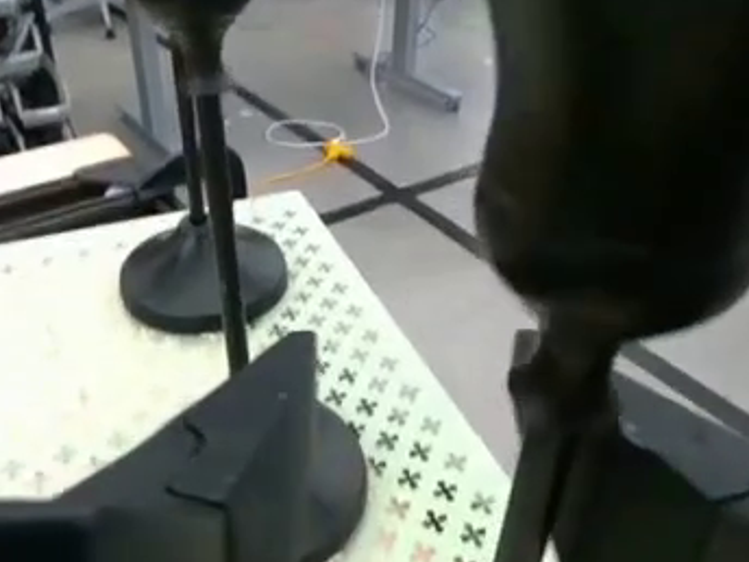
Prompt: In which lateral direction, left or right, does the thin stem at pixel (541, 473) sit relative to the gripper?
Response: right

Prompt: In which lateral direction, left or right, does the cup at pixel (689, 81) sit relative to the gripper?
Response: right

